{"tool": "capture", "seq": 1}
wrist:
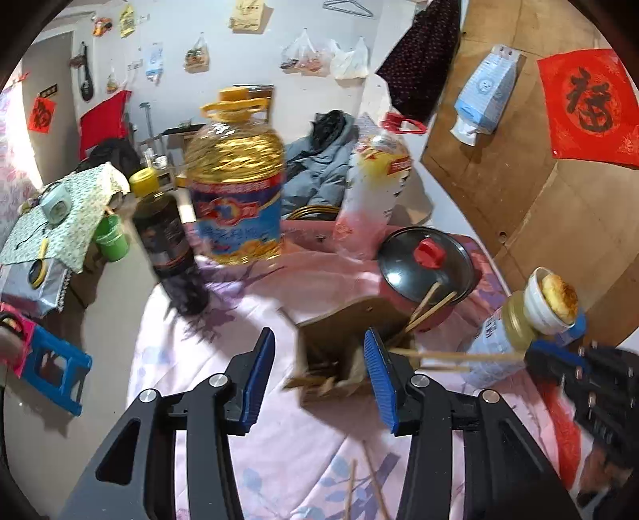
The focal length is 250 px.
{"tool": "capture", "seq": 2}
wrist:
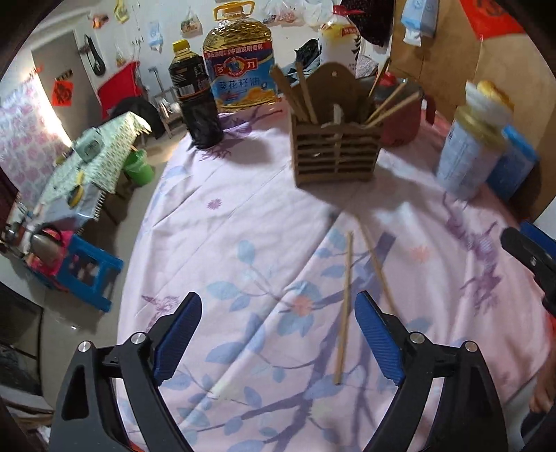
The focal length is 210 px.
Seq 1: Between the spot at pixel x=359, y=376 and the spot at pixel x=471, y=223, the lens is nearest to the spot at pixel x=359, y=376.
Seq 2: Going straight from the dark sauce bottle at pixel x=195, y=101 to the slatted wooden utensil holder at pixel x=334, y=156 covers thirty centimetres.
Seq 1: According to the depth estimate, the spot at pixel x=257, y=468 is twenty-six centimetres from the camera.
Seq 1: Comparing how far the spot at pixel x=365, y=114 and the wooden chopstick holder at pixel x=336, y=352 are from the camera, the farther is the spot at pixel x=365, y=114.
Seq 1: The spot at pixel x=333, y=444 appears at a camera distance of thirty centimetres.
